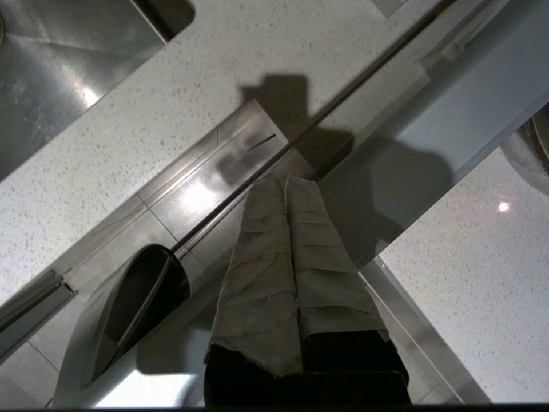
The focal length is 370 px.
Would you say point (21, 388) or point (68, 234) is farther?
point (21, 388)

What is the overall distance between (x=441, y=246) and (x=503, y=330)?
0.143 meters

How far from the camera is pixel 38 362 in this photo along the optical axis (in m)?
1.135

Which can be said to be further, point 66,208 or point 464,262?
point 464,262

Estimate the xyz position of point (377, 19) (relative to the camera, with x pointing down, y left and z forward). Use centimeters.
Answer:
(-21.0, -11.5, 42.7)

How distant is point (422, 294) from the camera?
46.9cm

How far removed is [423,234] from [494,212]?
96 mm

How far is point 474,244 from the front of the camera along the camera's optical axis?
474mm

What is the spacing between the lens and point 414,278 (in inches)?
18.32

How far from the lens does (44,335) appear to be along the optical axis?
112.8 cm

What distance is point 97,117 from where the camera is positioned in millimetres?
374

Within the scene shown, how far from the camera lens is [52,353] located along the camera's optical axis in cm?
113.6

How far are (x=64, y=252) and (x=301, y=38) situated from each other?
1.128ft

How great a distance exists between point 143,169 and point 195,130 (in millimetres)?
71

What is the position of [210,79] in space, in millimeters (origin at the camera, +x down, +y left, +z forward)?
(-136, 69, 395)

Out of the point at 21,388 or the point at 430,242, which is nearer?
the point at 430,242

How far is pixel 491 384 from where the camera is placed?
493 mm

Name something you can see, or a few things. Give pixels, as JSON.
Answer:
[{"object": "curved silver handle", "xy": [131, 309]}]
